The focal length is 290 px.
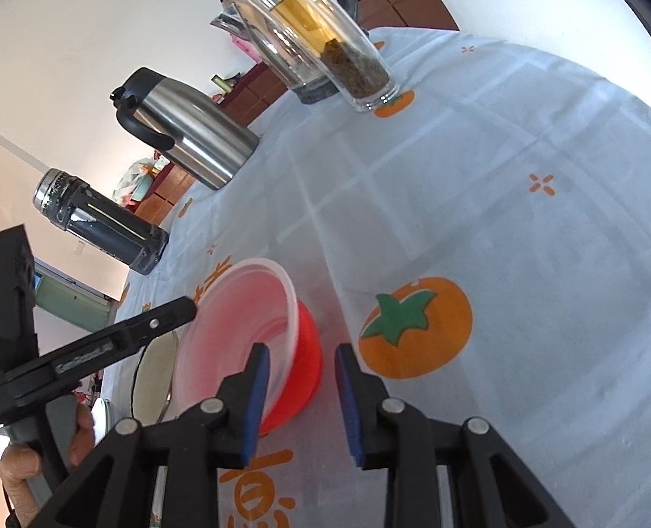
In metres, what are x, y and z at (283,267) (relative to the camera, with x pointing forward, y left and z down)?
(0.237, 0.035, 0.003)

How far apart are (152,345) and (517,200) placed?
32.7 cm

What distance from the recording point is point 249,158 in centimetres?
44.5

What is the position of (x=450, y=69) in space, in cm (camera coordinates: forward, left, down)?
(23.2, -13.8, -20.7)

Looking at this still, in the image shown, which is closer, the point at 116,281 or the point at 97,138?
the point at 97,138

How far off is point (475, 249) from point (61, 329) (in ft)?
20.81

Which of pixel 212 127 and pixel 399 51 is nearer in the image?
pixel 399 51

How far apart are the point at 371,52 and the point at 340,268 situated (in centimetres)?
23.0

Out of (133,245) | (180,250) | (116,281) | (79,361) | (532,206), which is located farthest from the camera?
(116,281)

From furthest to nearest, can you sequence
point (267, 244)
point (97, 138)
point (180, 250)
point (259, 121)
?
point (97, 138)
point (259, 121)
point (180, 250)
point (267, 244)

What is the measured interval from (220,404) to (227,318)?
4.53 inches

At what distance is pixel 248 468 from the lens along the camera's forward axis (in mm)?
155

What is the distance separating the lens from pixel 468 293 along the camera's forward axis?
0.13 metres

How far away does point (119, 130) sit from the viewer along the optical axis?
6.353 ft

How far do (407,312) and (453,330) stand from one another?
2.9 centimetres

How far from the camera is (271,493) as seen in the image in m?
0.14

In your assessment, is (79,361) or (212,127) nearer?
(79,361)

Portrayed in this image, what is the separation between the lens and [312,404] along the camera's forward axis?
15.6 cm

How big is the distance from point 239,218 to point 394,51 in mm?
337

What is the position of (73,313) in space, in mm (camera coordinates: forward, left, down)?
(4067, 5064, 923)

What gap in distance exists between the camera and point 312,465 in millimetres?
133

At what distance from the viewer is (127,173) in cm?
220.1

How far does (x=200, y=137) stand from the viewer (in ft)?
1.29
